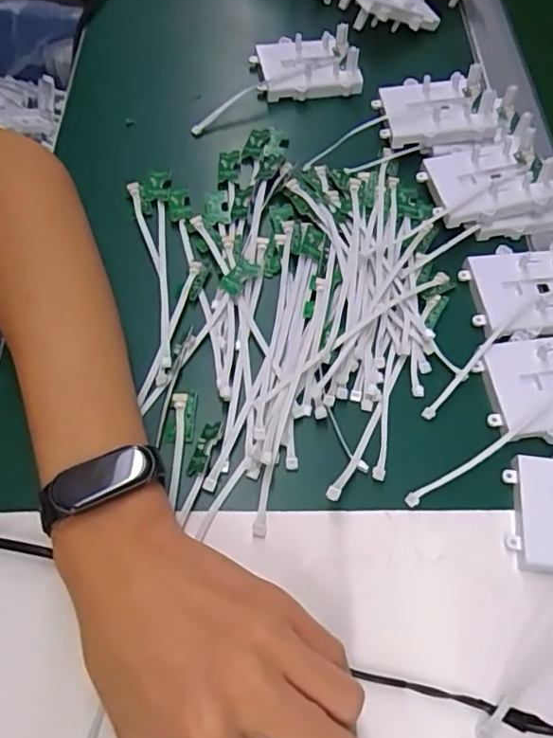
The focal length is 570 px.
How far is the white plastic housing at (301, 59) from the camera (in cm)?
47.9
